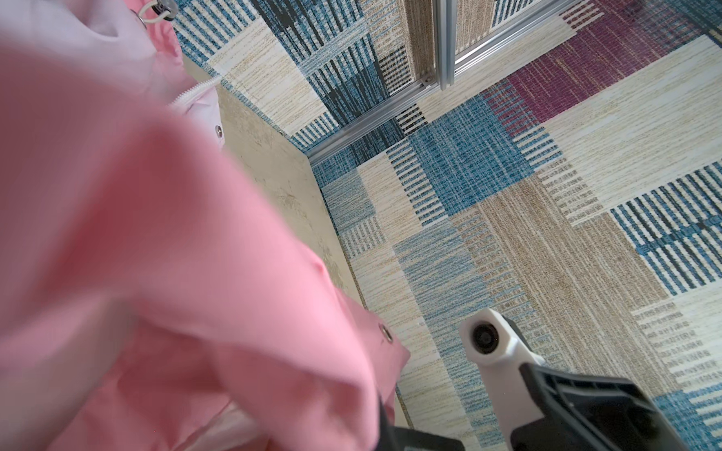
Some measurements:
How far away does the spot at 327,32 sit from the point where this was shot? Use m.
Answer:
0.468
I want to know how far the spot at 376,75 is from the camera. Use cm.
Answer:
60.5
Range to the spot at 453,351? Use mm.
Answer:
594
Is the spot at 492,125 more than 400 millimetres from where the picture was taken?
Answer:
yes
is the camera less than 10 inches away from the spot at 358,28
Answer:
no
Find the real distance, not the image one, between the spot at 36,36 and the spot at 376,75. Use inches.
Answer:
22.8
